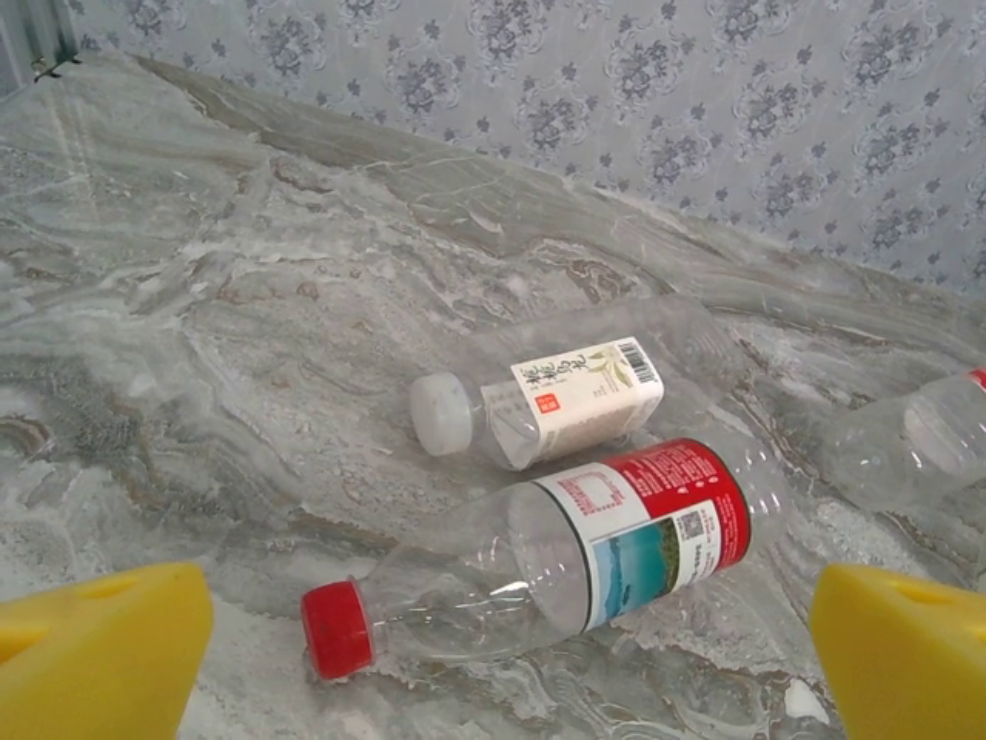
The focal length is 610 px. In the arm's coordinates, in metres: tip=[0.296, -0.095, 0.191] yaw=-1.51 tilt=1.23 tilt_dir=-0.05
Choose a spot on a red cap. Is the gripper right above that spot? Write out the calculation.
Red cap: pixel (336, 632)
Spot straight below the gripper: below the image
Offset right in the image ≈ -0.024 m
Offset up in the image ≈ 0.040 m
Image right, in the arm's axes = (cos(yaw), sin(yaw)) = (cos(-1.51), sin(-1.51)) = (0.061, -0.998)
Image up, in the arm's axes = (-sin(yaw), cos(yaw)) = (0.998, 0.061)
Move = offset right × image right + offset up × image up = -0.024 × (0.061, -0.998) + 0.040 × (0.998, 0.061) = (0.038, 0.026) m
Target = tip + move = (0.296, -0.095) + (0.038, 0.026) = (0.334, -0.069) m
Length of the move = √(0.038² + 0.026²) = 0.046 m
Lined up (within 0.02 m)? 0.046 ≥ 0.02, so no
